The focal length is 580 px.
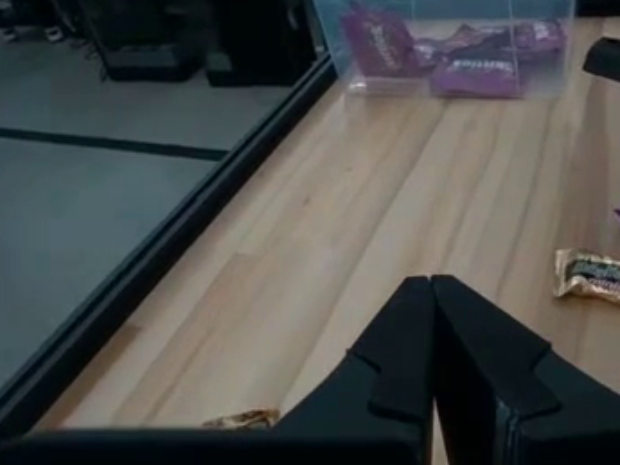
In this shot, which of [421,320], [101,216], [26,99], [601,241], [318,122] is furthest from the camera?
[26,99]

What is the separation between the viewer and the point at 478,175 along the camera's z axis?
0.423 m

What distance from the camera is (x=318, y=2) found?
50.8 cm

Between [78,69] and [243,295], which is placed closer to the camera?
[243,295]

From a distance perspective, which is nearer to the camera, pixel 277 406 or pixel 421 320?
pixel 421 320

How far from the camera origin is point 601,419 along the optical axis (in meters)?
0.056

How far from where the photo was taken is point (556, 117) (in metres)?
0.454

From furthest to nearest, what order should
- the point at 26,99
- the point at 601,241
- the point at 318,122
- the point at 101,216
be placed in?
the point at 26,99 → the point at 101,216 → the point at 318,122 → the point at 601,241

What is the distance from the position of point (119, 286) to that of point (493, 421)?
14.24 inches

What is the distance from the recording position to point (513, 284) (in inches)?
13.21

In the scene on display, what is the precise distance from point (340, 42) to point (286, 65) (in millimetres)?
2115

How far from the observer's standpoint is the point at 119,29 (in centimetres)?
290.6

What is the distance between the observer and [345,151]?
0.488m

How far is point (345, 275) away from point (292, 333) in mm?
53

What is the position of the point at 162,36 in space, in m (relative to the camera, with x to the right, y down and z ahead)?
(-0.700, -0.941, 2.824)

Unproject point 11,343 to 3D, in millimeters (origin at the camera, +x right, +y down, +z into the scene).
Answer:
(-823, 308, 1721)

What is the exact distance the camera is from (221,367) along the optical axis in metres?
0.344

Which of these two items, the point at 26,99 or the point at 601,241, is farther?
the point at 26,99

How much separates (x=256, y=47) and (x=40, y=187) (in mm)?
1052

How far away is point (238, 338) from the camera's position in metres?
0.358

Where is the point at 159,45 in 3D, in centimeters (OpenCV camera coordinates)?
(-72.7, -91.1, 287.0)

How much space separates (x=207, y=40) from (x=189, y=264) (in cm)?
255.4

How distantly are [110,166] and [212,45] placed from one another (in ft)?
2.551
